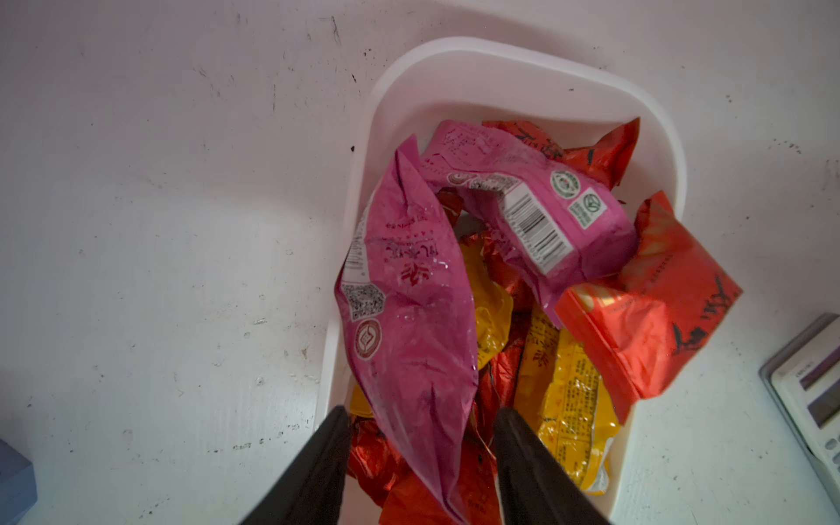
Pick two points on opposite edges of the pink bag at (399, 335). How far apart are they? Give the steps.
Physical size ~ 5.0 cm
Endpoints: (345, 346), (475, 321)
Size in pixels = sqrt((475 - 345)**2 + (346 - 321)**2) = 132 px
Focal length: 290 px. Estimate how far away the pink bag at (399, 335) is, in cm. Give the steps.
Distance = focal length * physical size / size in pixels = 290 * 5.0 / 132 = 11.0 cm
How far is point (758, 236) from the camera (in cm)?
22.2
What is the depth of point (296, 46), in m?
0.186
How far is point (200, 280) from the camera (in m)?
0.190
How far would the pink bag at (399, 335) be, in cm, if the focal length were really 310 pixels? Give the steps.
Distance = focal length * physical size / size in pixels = 310 * 5.0 / 132 = 11.7 cm
